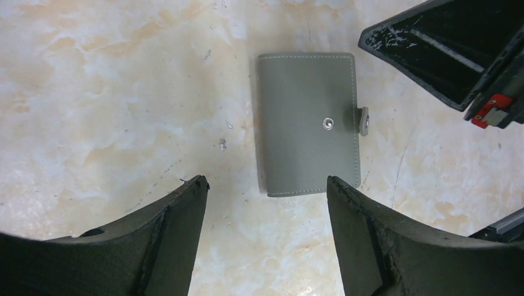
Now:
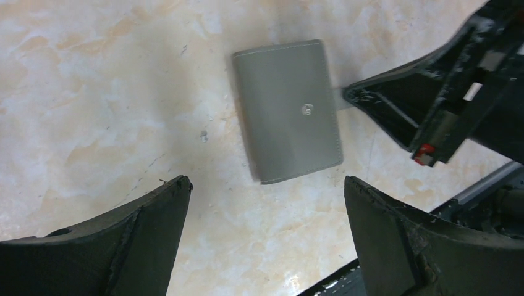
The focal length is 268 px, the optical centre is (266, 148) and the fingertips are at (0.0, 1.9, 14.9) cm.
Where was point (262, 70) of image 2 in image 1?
[286, 78]
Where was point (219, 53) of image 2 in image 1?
[243, 60]
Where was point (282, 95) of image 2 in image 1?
[304, 107]
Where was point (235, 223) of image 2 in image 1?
[249, 237]
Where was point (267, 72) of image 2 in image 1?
[291, 81]
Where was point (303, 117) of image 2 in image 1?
[323, 131]
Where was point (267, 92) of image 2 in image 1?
[289, 102]
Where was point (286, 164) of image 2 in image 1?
[300, 178]
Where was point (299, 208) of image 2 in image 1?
[318, 226]
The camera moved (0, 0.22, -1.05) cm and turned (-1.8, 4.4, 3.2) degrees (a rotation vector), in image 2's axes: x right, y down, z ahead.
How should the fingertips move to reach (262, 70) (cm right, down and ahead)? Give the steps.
In image 1: (286, 78)
Lens distortion: small
Corrected for the turn = (286, 78) rotated by (1.8, -4.4, -3.2) degrees = (261, 69)
Disparity in x = 261 - 262 = -1 px, too small to triangulate
Depth by eye ≈ 20.4 cm
Right of the camera = (x - centre x) × depth / focal length = (262 - 266) × 20.4 / 268 = -0.3 cm
Down from the camera = (y - centre y) × depth / focal length = (70 - 148) × 20.4 / 268 = -5.9 cm
From the fingertips = (right, down, depth) - fingertips = (-0.3, -5.9, 20.4) - (0.0, 1.9, 14.9) = (-0.3, -7.8, 5.5) cm
Between the fingers? no
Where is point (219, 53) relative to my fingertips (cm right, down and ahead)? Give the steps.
In image 1: (243, 60)
Lens distortion: small
Corrected for the turn = (243, 60) rotated by (1.8, -4.4, -3.2) degrees = (216, 52)
Disparity in x = 216 - 219 = -3 px, too small to triangulate
Depth by eye ≈ 20.5 cm
Right of the camera = (x - centre x) × depth / focal length = (219 - 266) × 20.5 / 268 = -3.6 cm
Down from the camera = (y - centre y) × depth / focal length = (53 - 148) × 20.5 / 268 = -7.3 cm
From the fingertips = (right, down, depth) - fingertips = (-3.6, -7.3, 20.5) - (0.0, 1.9, 14.9) = (-3.6, -9.2, 5.6) cm
Between the fingers? no
